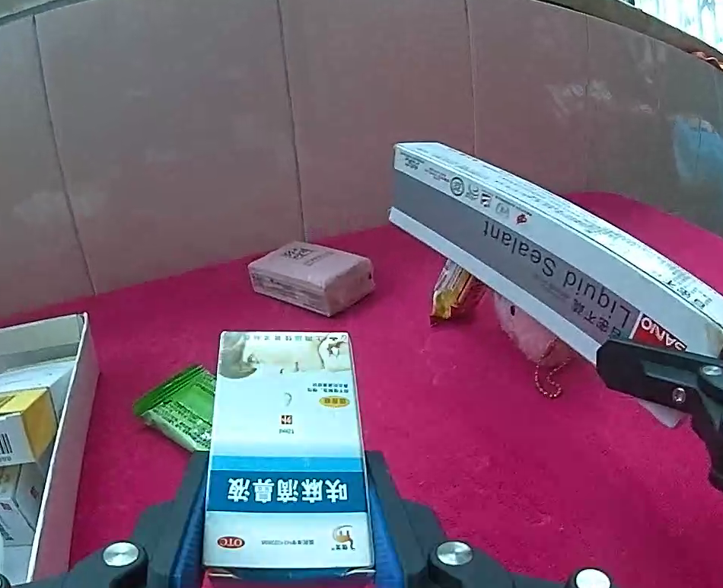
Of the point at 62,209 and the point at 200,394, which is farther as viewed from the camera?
the point at 62,209

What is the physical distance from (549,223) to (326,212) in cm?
27.8

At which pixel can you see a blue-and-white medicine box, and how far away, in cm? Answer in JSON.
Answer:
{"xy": [285, 439], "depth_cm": 10.1}

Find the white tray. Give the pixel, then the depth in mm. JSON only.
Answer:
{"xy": [68, 439], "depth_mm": 160}

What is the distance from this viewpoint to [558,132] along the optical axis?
0.50m

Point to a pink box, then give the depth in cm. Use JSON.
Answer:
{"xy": [311, 279], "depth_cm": 28.9}

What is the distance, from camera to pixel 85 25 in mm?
265

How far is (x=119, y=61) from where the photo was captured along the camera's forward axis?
28.9cm

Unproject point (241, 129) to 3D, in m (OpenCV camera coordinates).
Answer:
(-0.093, -0.135, 0.355)

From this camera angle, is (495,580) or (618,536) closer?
(495,580)

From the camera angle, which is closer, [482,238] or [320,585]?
[320,585]

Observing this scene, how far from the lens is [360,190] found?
16.65 inches

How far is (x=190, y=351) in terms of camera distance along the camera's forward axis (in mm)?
267

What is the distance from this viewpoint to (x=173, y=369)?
0.826ft

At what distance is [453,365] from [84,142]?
307mm

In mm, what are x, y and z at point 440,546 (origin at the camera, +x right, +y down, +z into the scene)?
(16, 46, 77)

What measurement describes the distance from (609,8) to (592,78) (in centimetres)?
16.8

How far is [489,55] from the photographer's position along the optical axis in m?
0.43

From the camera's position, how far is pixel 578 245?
0.15m

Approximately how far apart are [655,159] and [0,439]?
0.81 metres
